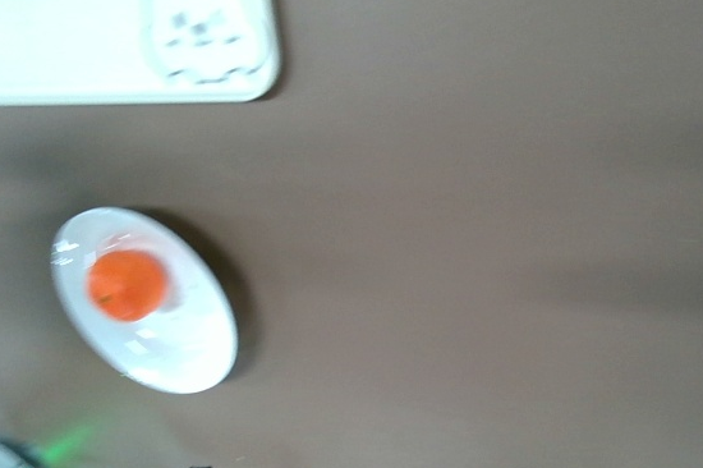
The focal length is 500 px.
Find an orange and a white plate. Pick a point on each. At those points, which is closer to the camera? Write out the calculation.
Orange: at (127, 283), depth ≈ 48.7 cm
White plate: at (178, 345), depth ≈ 57.6 cm
Comparison: 48.7 < 57.6
Closer: orange
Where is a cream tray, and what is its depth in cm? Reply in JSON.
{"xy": [139, 51], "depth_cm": 41.9}
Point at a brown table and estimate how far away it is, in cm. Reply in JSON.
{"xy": [522, 249], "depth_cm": 39.9}
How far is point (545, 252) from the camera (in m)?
0.40
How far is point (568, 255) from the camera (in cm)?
38.9
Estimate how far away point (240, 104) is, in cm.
41.5
